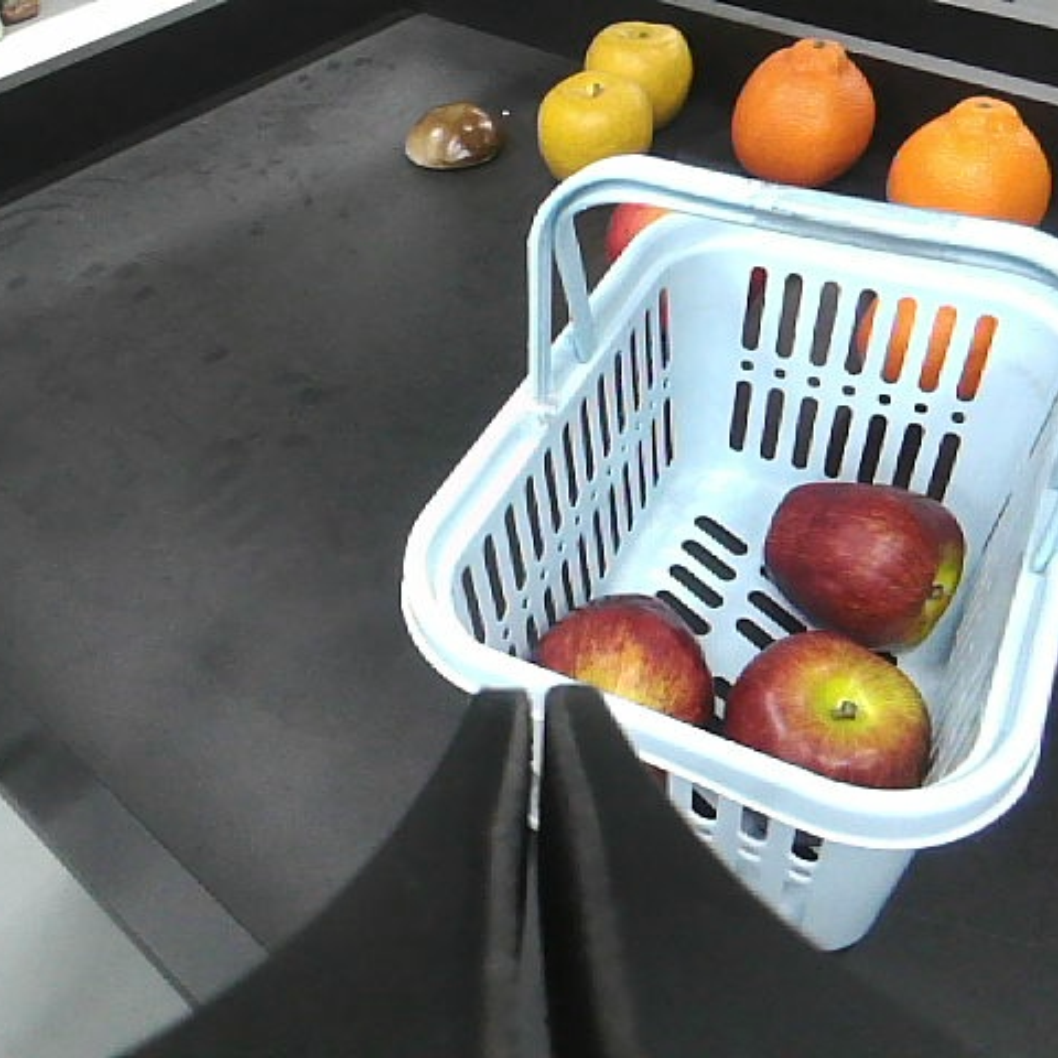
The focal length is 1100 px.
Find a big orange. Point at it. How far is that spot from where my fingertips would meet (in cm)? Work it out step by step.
Where the fingertips would meet: at (533, 774), depth ~ 12.0 cm
Big orange: at (805, 109), depth ~ 69.4 cm
Forward = object depth - fingertip depth = 69.4 - 12.0 = 57.4 cm
Right of the fingertips ~ 17.1 cm
Down from the fingertips ~ -27.7 cm
Distance = sqrt(forward**2 + right**2 + down**2) = sqrt(57.4**2 + 17.1**2 + (-27.7)**2) = 66.0 cm
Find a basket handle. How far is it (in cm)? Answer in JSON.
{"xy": [633, 177], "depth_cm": 33.1}
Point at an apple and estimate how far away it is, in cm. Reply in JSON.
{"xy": [821, 704], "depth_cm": 39.2}
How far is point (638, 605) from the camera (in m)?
0.44
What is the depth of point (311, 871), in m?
0.44
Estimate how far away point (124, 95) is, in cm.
87.6
